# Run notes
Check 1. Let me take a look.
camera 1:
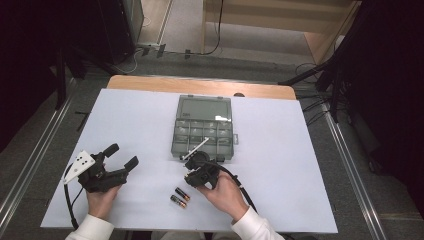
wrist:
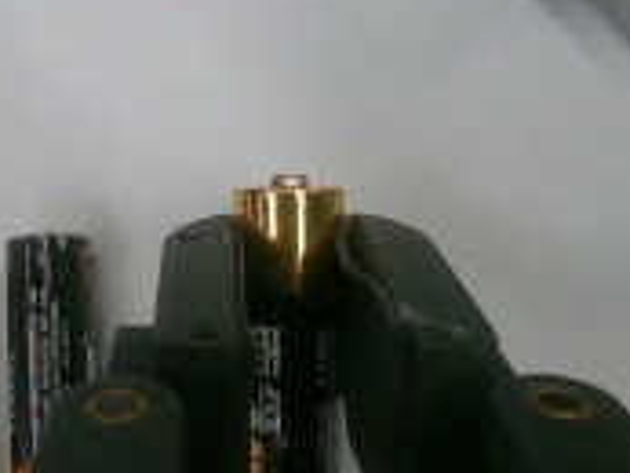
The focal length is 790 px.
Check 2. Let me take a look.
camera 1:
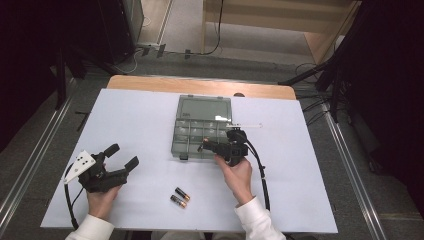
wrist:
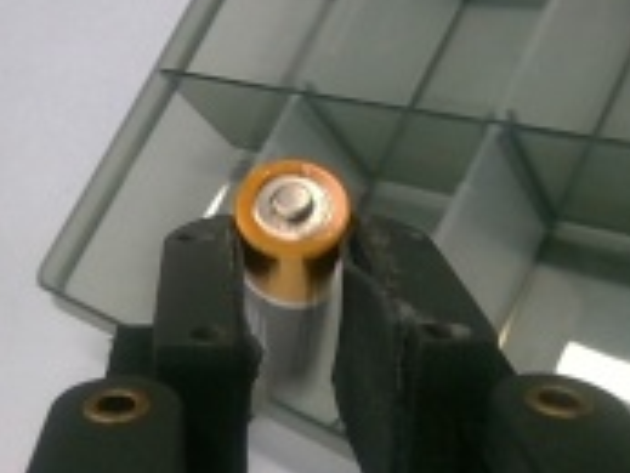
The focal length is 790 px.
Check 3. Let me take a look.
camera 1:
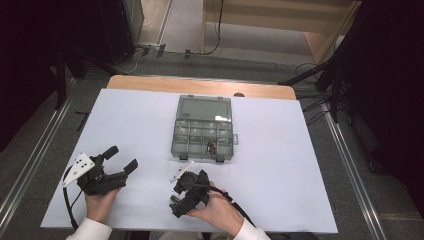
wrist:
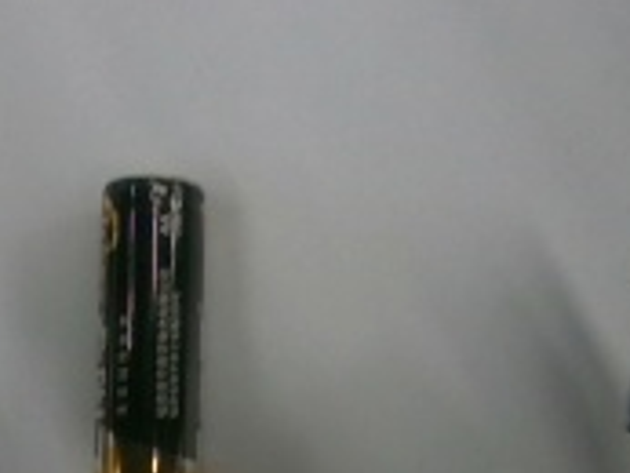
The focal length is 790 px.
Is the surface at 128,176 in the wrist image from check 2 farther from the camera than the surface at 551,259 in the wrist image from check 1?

yep

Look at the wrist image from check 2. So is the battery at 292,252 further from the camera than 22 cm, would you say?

nope

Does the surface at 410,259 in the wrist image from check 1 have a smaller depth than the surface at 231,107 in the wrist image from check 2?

yep

